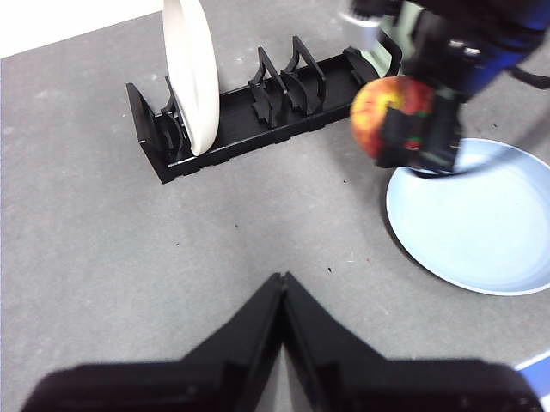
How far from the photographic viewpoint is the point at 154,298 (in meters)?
0.428

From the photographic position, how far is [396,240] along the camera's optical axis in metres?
0.435

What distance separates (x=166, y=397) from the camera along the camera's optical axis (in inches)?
2.04

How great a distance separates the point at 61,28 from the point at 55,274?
517 mm

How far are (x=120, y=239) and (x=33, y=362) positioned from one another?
152 millimetres

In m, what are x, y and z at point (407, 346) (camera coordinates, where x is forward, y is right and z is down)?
(0.373, 0.120, 0.133)

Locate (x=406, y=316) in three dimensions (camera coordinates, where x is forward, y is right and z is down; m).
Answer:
(0.388, 0.124, 0.109)

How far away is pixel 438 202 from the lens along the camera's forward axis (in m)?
0.449

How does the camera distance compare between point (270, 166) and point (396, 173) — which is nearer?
point (396, 173)

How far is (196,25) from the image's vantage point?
0.383m

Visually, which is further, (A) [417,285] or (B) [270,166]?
(B) [270,166]

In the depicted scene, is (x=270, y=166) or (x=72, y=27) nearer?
(x=270, y=166)

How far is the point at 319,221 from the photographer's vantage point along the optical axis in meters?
0.459

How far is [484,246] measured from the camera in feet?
1.361

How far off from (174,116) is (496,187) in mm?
423

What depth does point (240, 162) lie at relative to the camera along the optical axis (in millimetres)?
523

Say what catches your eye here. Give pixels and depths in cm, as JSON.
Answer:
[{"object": "apple", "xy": [371, 107], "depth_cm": 29.8}, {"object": "blue plate", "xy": [481, 224], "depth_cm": 43.0}]

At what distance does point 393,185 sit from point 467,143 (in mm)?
113
